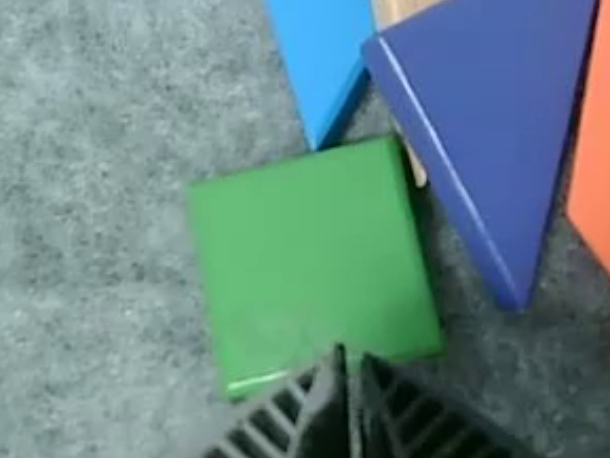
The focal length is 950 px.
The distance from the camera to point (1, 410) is 16.6 cm.
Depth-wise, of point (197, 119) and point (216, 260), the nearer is point (216, 260).
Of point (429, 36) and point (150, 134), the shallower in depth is point (429, 36).
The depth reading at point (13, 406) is 16.5 cm.
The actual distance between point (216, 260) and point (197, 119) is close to 3.3 cm.
